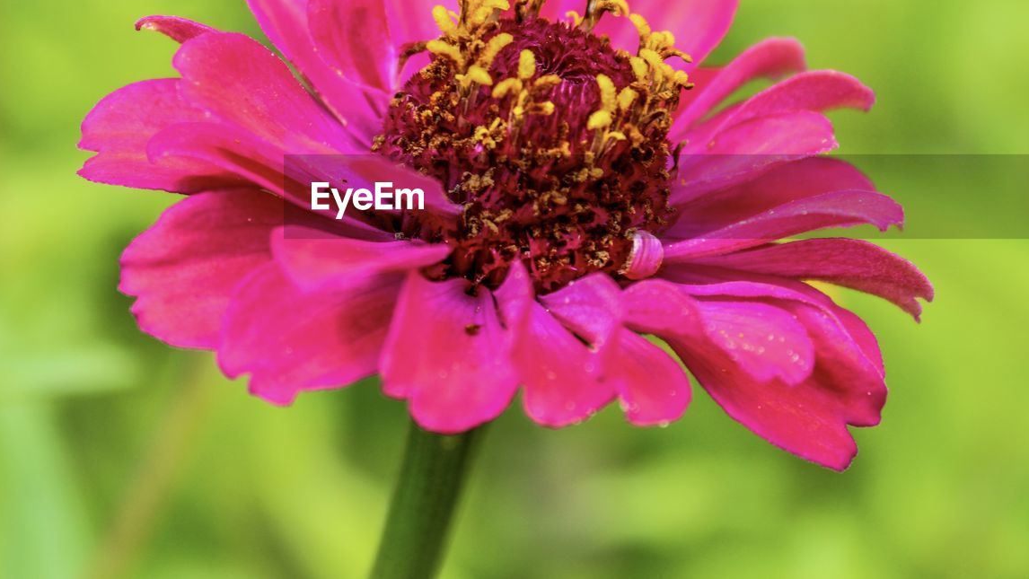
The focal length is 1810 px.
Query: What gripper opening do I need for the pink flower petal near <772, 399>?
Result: 1.0 cm.
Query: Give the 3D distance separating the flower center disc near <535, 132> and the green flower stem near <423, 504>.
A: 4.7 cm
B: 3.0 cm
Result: B
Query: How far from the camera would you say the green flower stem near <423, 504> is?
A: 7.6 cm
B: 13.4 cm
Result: B
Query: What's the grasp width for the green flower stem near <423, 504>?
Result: 0.5 cm.
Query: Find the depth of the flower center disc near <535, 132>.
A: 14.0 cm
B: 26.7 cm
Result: A
